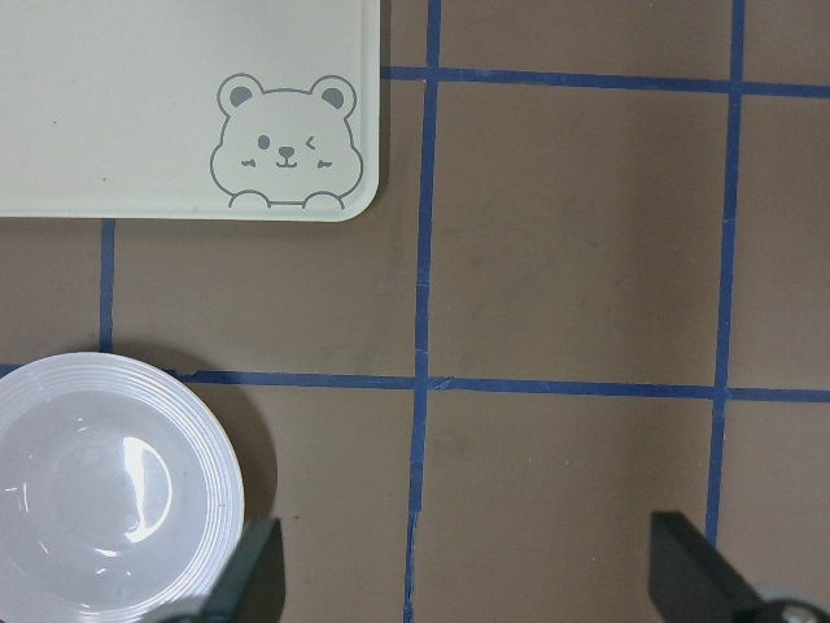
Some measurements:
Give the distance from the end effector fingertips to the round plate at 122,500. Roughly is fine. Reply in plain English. 403 millimetres.
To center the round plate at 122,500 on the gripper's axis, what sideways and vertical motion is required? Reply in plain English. Shift 243 millimetres left and 123 millimetres down.
